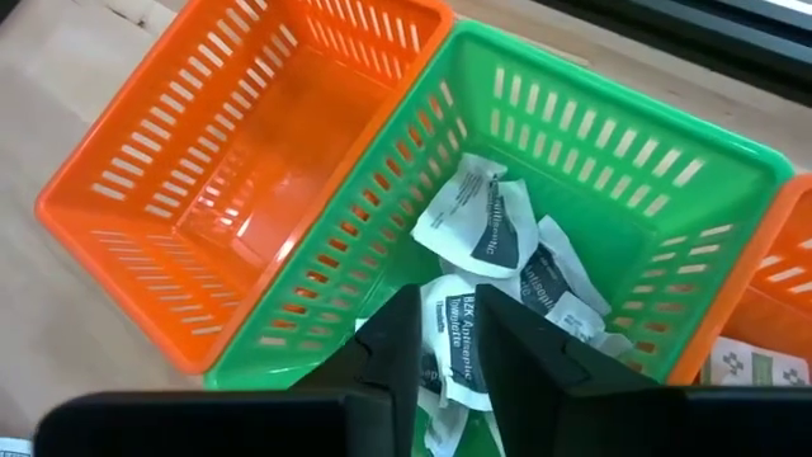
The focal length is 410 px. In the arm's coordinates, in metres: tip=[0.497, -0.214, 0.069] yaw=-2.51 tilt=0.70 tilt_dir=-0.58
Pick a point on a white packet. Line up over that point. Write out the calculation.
White packet: pixel (459, 342)
Spot straight below the gripper: (485, 317)
Offset right in the image ≈ -0.006 m
Offset up in the image ≈ -0.010 m
Image right, in the arm's axes = (cos(yaw), sin(yaw)) = (cos(-2.51), sin(-2.51)) = (-0.807, -0.590)
Image up, in the arm's axes = (-sin(yaw), cos(yaw)) = (0.590, -0.807)
Move = offset right * image right + offset up * image up = -0.006 * (-0.807, -0.590) + (-0.010) * (0.590, -0.807) = (-0.001, 0.012) m
New position = tip + move = (0.497, -0.214) + (-0.001, 0.012) = (0.496, -0.202) m
Distance to move = sqrt((-0.001)^2 + 0.012^2) = 0.012 m
Lined up already (within 0.02 m)? 0.012 < 0.02, so yes
